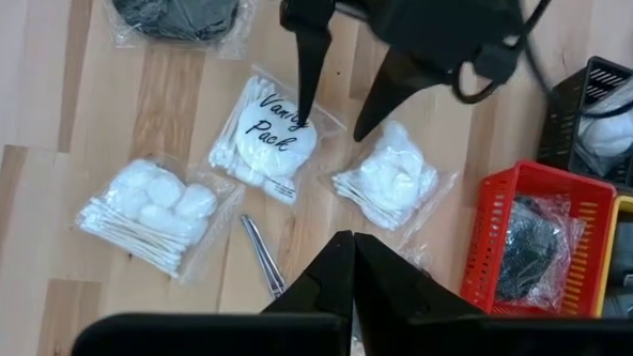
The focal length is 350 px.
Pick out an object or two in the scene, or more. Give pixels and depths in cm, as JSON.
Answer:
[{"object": "lettered white packet", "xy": [267, 135], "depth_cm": 28.3}, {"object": "dark grey disc packet", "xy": [175, 13], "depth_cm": 27.6}]

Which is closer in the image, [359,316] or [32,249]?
[359,316]

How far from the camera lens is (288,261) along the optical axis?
312mm

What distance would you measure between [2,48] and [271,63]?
0.666ft

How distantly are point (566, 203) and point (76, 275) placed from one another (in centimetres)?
45.6

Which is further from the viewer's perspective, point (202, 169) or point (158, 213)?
point (202, 169)

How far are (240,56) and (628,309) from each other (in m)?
0.435

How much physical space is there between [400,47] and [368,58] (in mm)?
177

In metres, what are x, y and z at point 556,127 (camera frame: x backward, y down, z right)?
(-0.345, -0.051, 0.242)

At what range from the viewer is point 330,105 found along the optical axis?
32.1 centimetres

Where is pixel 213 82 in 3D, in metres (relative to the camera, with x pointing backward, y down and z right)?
(-0.299, -0.081, -0.088)

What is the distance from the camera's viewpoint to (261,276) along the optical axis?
308mm

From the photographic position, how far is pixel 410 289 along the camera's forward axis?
0.220 feet

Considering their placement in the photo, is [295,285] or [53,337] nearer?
[295,285]

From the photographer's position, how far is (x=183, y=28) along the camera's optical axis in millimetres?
278

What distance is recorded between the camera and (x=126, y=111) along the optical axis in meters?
0.285

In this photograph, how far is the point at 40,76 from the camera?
0.894 ft

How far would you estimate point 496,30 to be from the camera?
5.86 inches
